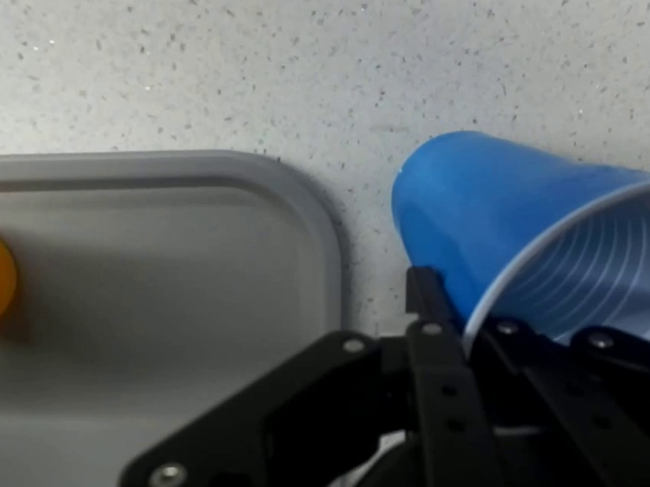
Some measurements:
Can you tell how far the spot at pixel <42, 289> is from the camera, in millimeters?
About 280 millimeters from the camera.
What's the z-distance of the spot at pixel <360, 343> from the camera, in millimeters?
It's roughly 121 millimeters from the lens.
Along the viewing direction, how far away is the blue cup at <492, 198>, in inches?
The depth is 6.2 inches.
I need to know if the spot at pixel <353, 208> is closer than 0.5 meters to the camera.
Yep.
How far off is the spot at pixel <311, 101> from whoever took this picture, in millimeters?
253 millimeters from the camera.
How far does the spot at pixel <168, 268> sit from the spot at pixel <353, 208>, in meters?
It's about 0.096 meters.
